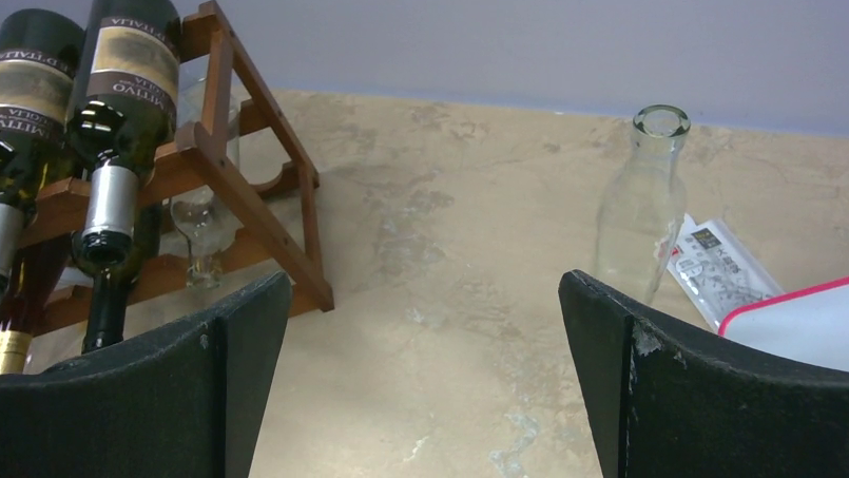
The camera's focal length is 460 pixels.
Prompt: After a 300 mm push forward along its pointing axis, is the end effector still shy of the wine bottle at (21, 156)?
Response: No.

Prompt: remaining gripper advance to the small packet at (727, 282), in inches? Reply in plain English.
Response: Counting only the direction the gripper points, the small packet at (727, 282) is ahead of the jaw tips by 6.3 in.

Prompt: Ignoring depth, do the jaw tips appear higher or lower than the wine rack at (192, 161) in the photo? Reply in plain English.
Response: The jaw tips are lower in the photo.

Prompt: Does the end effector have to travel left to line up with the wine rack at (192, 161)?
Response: Yes.

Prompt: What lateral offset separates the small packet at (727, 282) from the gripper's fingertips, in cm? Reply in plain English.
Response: The side-to-side move that centers the gripper on the small packet at (727, 282) is 29.5 cm to the right.

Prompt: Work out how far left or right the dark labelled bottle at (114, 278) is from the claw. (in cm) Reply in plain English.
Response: Relative to the jaws, the side-to-side position of the dark labelled bottle at (114, 278) is 29.1 cm to the left.

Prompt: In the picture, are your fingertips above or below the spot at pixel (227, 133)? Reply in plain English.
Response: The fingertips appear below the spot at pixel (227, 133) in the picture.

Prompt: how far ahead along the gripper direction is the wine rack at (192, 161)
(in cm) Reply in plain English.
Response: Measured along the approach axis, the fingertips are short of the wine rack at (192, 161) by 16.8 cm.

